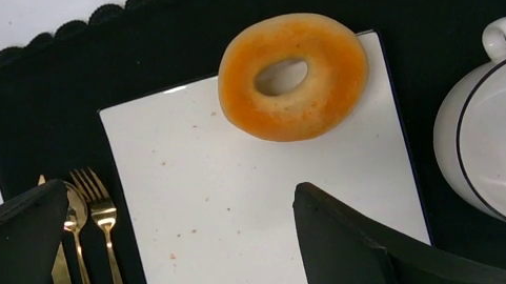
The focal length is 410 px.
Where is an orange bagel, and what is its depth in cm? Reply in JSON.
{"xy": [301, 114], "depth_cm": 26.3}
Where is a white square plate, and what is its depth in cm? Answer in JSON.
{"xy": [209, 188], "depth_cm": 32.0}
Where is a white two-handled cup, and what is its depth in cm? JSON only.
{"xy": [478, 120], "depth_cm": 25.8}
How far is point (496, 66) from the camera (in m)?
0.23
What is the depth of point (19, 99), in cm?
36.9
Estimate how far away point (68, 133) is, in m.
0.36
